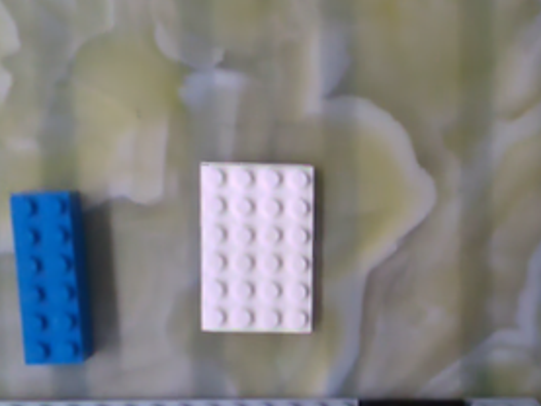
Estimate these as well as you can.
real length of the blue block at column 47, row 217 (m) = 0.05
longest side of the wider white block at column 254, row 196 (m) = 0.05
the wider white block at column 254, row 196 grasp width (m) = 0.03
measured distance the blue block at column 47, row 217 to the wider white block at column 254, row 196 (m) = 0.06
